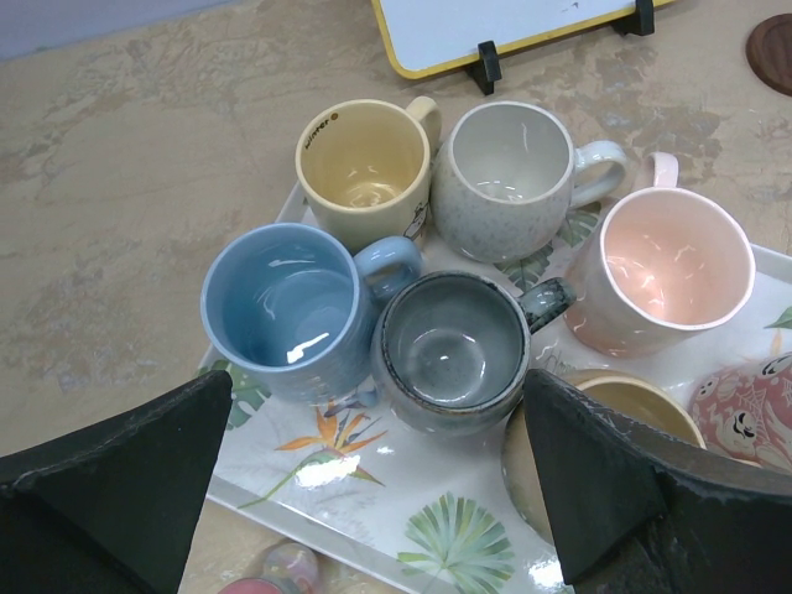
Is the leaf-print tray near column 408, row 506 within a 100 millimetres straight-line reach from the fingertips of the gripper?

Nope.

To move the blue cup near column 290, row 309 onto the spot where the leaf-print tray near column 408, row 506 is, which way and how far in camera left/right, up/down and forward/back?

Right: 85 millimetres; down: 128 millimetres; back: 32 millimetres.

